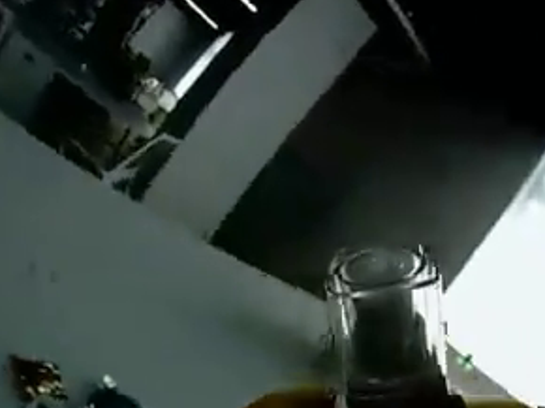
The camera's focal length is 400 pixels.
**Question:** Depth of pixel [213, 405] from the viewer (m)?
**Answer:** 0.580 meters.

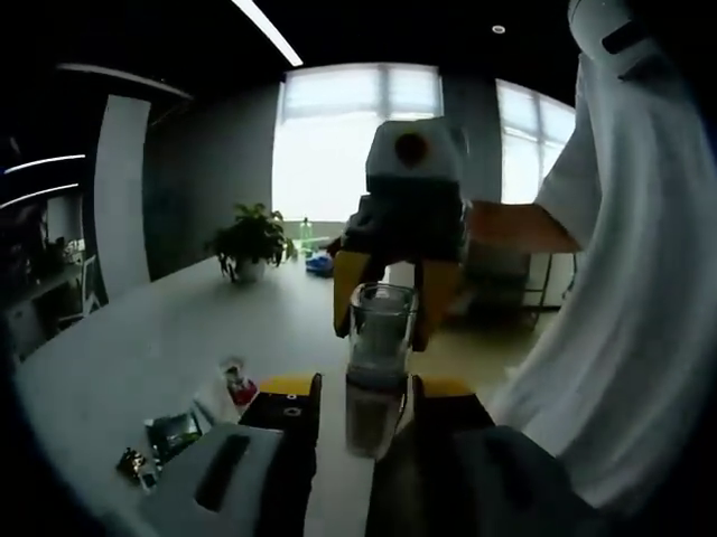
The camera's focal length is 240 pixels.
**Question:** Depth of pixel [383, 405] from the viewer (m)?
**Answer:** 0.092 meters.

